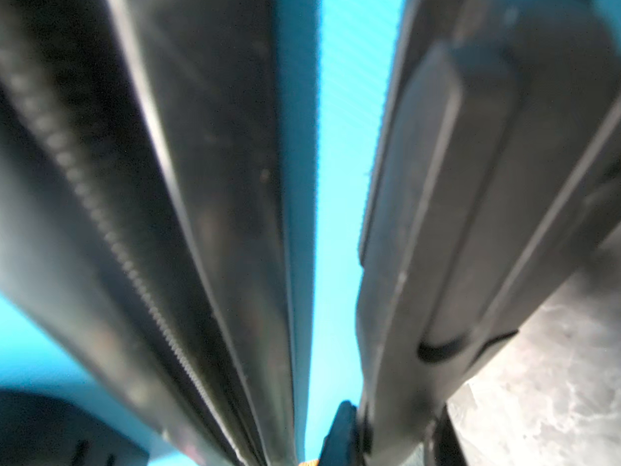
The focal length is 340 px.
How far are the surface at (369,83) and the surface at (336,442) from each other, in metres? 0.066 m
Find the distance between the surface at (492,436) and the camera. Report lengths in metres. 0.142 m
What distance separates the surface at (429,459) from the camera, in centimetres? 6.2 cm
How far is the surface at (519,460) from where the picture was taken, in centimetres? 12.2 cm
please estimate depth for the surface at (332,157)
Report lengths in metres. 0.052 m
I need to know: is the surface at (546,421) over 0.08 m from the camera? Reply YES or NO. YES
